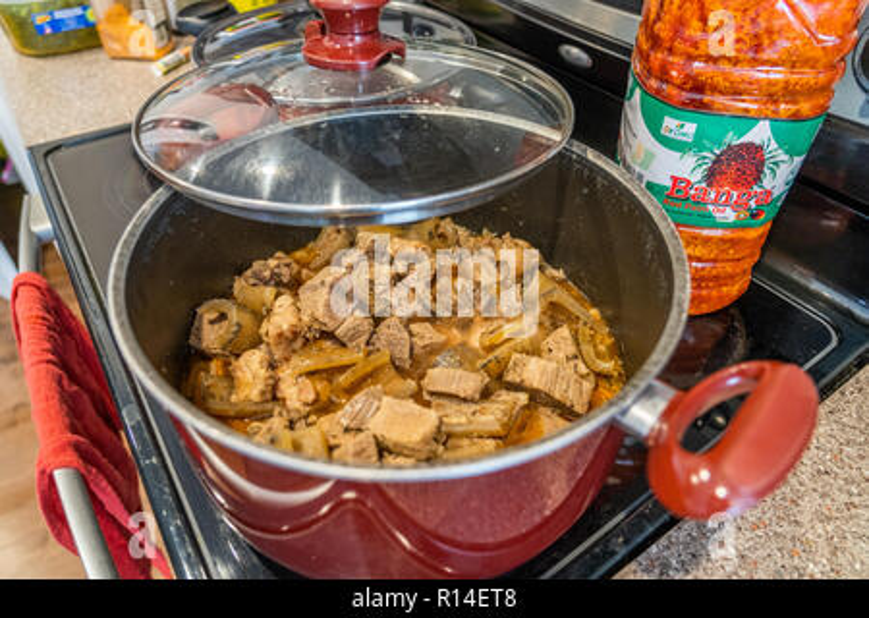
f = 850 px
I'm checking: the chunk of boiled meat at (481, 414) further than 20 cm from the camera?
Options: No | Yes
Yes
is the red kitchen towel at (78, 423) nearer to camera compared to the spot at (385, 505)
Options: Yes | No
No
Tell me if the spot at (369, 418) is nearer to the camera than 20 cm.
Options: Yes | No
No
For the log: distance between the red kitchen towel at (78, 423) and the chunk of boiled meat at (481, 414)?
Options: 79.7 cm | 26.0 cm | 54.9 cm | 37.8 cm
26.0 cm
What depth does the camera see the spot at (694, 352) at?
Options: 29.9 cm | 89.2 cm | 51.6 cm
51.6 cm
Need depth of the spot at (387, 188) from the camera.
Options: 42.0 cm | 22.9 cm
42.0 cm
